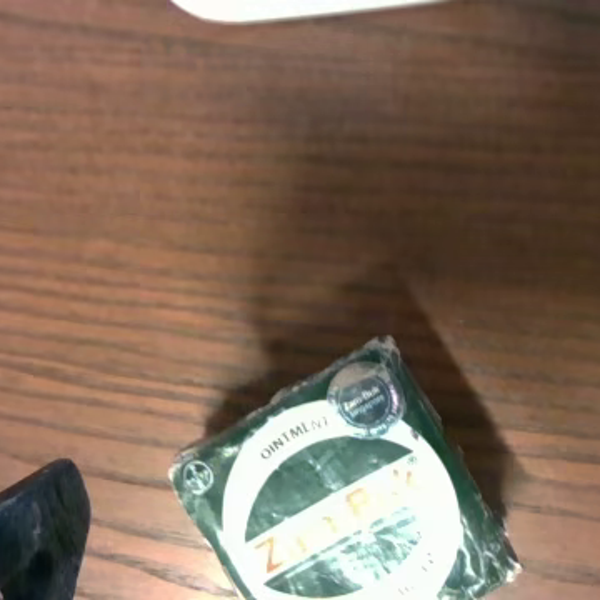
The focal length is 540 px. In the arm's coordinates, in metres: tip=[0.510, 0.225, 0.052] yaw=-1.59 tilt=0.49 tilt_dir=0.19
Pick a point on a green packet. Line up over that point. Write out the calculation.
Green packet: at (329, 492)
Spot straight below the gripper: (360, 462)
Gap right in the picture ≈ -0.007 m
Gap up in the picture ≈ -0.007 m
Picture right, in the arm's axes = (cos(yaw), sin(yaw)) = (cos(-1.59), sin(-1.59)) = (-0.019, -1.000)
Picture up, in the arm's axes = (-sin(yaw), cos(yaw)) = (1.000, -0.019)
Move = gap right * picture right + gap up * picture up = -0.007 * (-0.019, -1.000) + (-0.007) * (1.000, -0.019) = (-0.007, 0.007) m
Target = tip + move = (0.510, 0.225) + (-0.007, 0.007) = (0.503, 0.232) m
Length of the move = sqrt((-0.007)^2 + 0.007^2) = 0.010 m
Already lined up (within 0.02 m)? 0.010 < 0.02, so yes
